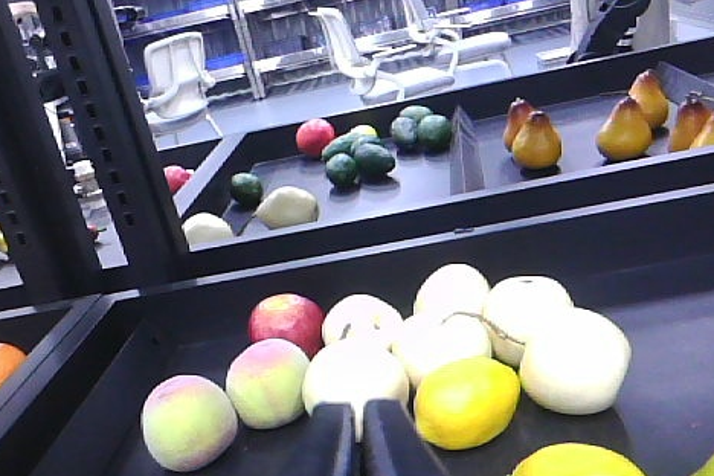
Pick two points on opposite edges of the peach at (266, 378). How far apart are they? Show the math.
Real span ≈ 7.8 cm
Endpoints: (262, 427), (270, 339)
Apparent span = √((270 − 262)² + (427 − 339)²) = 88 px
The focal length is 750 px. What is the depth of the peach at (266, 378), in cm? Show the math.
Depth = focal length × real span / apparent span = 750 × 7.8 / 88 = 66.5 cm
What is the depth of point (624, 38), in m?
2.450
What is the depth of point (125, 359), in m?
0.799
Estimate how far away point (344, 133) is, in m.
1.561
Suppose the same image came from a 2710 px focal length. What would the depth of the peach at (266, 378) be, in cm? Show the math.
Depth = focal length × real span / apparent span = 2710 × 7.8 / 88 = 240.2 cm
